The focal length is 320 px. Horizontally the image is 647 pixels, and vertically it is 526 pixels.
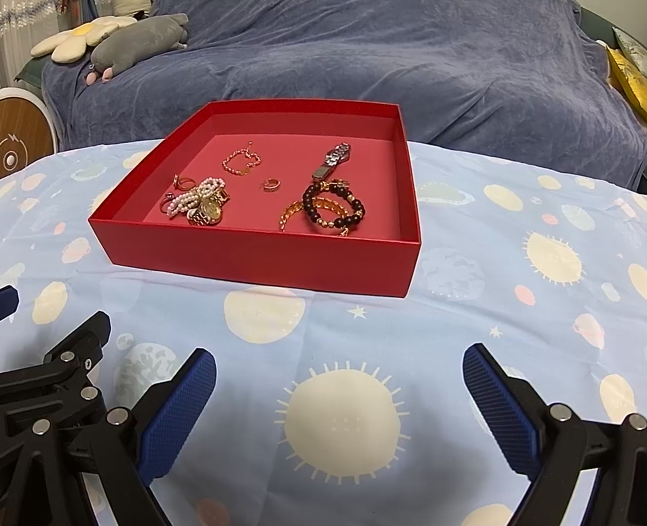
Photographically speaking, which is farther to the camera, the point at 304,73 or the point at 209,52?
the point at 209,52

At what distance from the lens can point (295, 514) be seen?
0.380 ft

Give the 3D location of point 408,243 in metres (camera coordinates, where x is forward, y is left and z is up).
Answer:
(0.170, -0.047, 0.010)

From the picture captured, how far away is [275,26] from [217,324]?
3.935ft

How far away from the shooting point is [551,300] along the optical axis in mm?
200

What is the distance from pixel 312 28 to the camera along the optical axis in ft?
2.994

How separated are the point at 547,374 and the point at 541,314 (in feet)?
0.164

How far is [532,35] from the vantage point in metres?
0.809

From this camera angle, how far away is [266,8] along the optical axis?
92.1 cm

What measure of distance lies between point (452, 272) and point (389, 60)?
0.753m

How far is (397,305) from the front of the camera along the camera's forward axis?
202mm

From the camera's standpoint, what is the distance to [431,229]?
254 millimetres

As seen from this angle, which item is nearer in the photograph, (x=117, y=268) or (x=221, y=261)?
(x=221, y=261)

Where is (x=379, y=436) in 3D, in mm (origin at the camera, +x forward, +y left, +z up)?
(145, -28, -90)

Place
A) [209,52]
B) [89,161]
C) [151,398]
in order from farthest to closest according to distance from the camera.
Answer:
[209,52]
[89,161]
[151,398]

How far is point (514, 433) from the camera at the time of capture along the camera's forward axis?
0.212 feet

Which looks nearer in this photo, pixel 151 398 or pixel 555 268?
pixel 151 398

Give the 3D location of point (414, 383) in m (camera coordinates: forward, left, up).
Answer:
(0.166, -0.051, -0.069)

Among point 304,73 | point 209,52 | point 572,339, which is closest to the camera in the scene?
point 572,339

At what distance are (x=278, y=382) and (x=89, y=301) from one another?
16.9cm

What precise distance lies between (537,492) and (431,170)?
327 millimetres

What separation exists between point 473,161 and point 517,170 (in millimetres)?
65

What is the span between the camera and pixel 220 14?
101.1 cm
